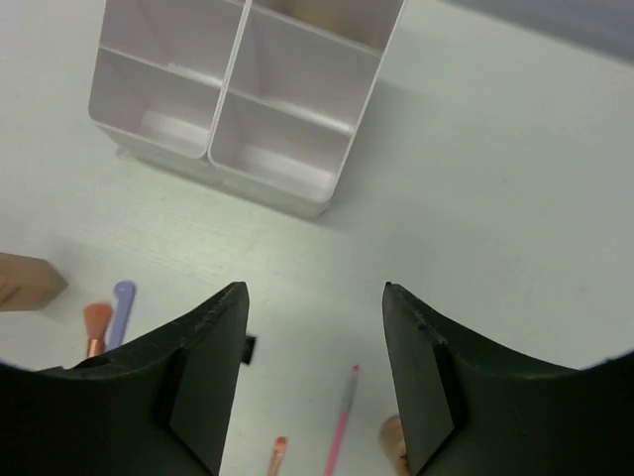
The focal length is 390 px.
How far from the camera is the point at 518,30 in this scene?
39.4 centimetres

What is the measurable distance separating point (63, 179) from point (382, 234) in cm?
28.8

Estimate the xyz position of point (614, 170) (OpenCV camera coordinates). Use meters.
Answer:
(0.293, -0.064, 0.375)

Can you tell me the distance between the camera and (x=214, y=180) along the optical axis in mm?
336

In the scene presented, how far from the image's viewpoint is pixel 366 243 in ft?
1.144

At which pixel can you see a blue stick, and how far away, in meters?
[121,307], 0.325 meters

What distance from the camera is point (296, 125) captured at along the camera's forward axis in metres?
0.284

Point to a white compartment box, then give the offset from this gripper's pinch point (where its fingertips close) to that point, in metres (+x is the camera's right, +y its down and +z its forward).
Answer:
(238, 89), offset (-0.055, -0.129, 0.137)

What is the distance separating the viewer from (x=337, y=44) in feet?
0.852

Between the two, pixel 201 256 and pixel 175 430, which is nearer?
pixel 175 430

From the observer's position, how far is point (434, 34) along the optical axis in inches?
15.28

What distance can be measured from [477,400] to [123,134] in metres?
0.295

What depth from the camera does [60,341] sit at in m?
0.320

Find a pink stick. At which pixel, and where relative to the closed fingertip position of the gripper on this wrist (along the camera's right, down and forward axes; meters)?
[342, 426], offset (0.024, 0.137, 0.172)

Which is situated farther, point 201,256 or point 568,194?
point 568,194

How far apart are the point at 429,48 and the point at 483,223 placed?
0.597ft

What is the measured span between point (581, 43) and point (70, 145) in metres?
0.530

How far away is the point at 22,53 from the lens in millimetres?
360

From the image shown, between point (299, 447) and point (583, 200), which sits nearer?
point (299, 447)

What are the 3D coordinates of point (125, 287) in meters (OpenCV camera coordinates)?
(-0.159, 0.043, 0.328)
